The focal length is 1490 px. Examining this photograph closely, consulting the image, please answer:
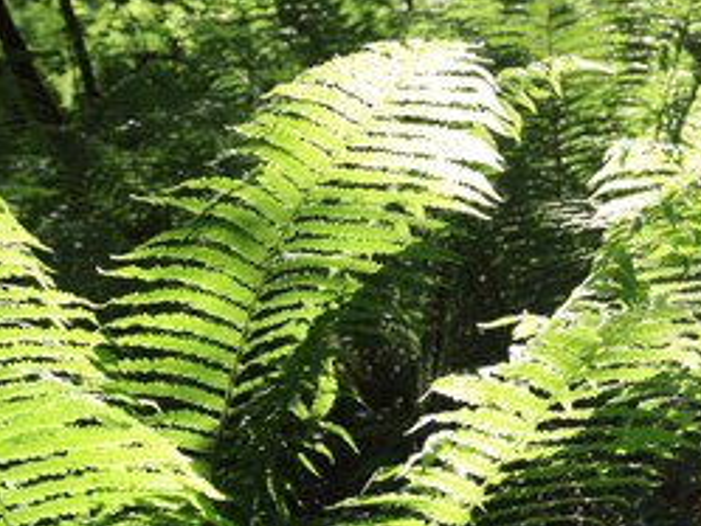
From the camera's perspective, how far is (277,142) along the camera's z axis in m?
2.24

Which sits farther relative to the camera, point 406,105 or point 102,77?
point 102,77

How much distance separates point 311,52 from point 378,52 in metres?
1.60

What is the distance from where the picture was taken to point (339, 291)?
7.48 ft

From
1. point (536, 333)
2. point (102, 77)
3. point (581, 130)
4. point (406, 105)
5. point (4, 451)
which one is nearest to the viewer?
point (4, 451)

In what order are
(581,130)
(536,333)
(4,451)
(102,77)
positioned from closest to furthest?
(4,451), (536,333), (581,130), (102,77)

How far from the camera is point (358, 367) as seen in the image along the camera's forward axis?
3.35 m

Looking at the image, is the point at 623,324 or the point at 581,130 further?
the point at 581,130

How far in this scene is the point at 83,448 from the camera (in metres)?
1.69

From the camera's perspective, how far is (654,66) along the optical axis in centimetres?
368

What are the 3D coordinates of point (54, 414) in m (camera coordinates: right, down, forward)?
(-0.33, 0.17, 1.70)

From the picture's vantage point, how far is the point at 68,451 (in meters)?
1.70

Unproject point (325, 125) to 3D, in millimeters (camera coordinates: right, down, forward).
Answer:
(-39, -215, 2315)

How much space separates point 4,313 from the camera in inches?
80.9

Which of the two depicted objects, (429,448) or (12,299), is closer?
(429,448)

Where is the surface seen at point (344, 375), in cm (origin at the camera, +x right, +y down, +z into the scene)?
(-1, 23, 304)

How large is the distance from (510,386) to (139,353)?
3.75ft

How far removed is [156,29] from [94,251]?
2.03 m

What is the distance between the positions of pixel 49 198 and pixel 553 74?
1485mm

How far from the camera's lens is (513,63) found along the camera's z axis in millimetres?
3649

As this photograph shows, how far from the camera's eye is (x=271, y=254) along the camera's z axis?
2.24 meters

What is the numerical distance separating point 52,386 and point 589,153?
1.78m

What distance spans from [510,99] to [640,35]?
956mm
